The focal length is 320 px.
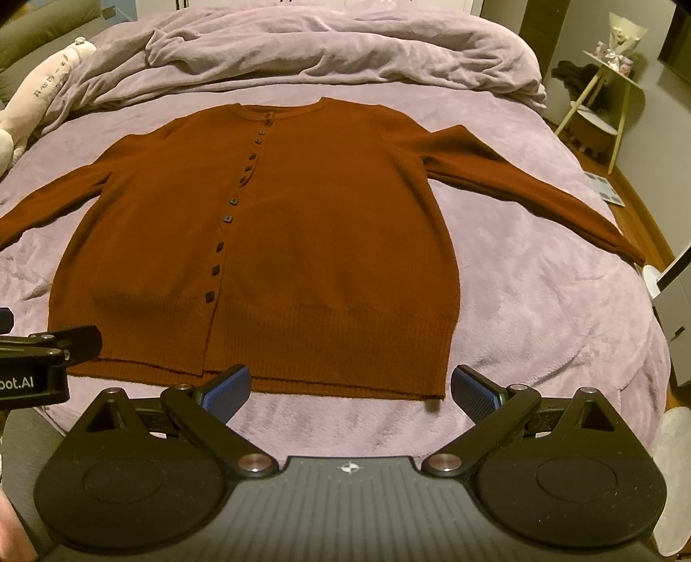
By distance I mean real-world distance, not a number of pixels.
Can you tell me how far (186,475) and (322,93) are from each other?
0.695m

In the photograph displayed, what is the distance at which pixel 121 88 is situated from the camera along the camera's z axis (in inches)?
22.64

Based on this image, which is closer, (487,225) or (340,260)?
(340,260)

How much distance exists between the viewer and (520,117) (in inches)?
23.71

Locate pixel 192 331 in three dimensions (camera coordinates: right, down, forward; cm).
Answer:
(-14.1, 3.6, 26.5)

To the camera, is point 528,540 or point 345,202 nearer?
point 528,540

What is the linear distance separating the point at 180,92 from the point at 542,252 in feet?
2.720

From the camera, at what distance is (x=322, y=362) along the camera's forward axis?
0.263 meters

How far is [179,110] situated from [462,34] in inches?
28.36

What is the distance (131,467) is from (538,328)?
330 mm

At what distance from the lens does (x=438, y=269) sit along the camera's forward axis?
30.5cm

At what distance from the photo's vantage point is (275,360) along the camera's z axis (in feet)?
0.861

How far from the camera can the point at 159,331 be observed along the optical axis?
26.3 cm

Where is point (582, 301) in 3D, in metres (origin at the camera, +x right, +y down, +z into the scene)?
(0.269, 0.012, 0.302)

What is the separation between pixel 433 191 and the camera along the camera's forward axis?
0.397m

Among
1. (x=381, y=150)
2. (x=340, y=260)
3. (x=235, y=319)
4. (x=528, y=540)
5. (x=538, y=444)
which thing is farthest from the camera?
(x=381, y=150)

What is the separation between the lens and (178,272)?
0.291 meters

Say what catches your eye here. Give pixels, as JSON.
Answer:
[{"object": "small side table", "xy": [604, 69]}]
